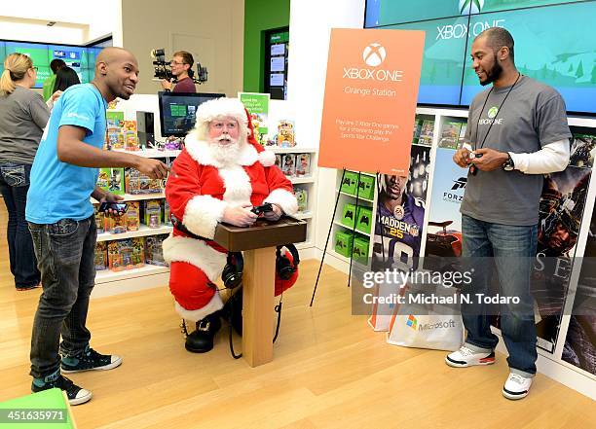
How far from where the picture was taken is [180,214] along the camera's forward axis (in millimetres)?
2564

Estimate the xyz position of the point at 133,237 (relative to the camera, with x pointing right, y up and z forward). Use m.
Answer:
(-1.21, -0.17, 3.51)

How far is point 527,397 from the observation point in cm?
242

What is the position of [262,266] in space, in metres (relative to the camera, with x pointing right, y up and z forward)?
(-0.19, -0.28, 2.53)

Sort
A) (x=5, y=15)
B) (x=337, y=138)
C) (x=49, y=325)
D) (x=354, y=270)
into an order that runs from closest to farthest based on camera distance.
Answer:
(x=49, y=325) → (x=337, y=138) → (x=354, y=270) → (x=5, y=15)

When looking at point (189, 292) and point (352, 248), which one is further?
point (352, 248)

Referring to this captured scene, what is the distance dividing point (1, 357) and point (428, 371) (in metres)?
2.33

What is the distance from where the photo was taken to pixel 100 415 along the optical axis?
2.15 meters

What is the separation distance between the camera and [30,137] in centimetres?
331

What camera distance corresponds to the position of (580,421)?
7.38 ft

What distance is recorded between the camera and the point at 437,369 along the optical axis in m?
2.65

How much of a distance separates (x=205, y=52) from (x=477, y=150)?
264 inches

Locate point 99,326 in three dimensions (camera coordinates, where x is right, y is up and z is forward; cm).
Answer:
(-124, -70, 296)

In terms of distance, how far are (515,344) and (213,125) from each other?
199 centimetres

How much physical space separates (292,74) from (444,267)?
88.6 inches

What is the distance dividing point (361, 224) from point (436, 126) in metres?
1.07

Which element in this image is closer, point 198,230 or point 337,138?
point 198,230

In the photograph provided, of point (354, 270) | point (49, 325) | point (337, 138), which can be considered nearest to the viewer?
point (49, 325)

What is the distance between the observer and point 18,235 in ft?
11.2

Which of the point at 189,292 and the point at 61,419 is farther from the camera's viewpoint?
the point at 189,292

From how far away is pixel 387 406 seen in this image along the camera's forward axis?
231 centimetres

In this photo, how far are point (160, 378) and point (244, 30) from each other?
692 centimetres

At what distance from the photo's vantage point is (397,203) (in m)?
3.53
